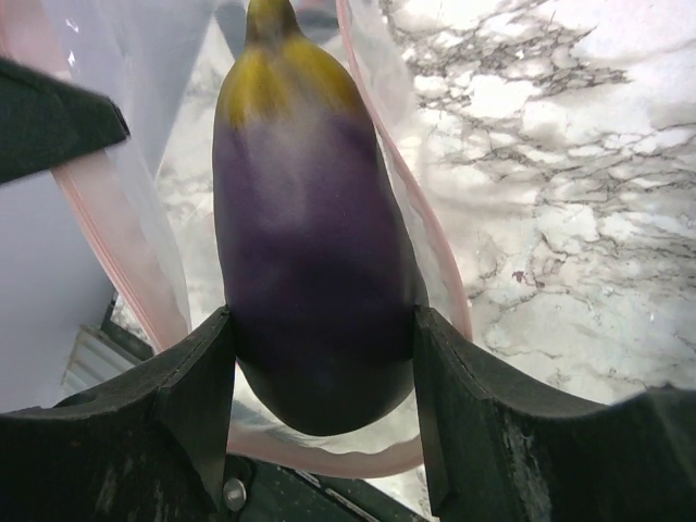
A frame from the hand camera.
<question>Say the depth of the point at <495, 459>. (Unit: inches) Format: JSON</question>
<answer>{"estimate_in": 2.4}</answer>
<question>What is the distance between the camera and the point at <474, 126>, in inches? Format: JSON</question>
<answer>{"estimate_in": 15.0}</answer>
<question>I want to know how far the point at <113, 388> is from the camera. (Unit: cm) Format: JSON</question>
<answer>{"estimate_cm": 8.2}</answer>
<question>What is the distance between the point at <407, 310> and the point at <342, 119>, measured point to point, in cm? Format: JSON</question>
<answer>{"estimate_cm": 6.0}</answer>
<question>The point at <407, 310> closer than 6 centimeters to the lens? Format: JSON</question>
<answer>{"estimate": false}</answer>
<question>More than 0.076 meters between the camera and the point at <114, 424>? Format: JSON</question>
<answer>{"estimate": false}</answer>
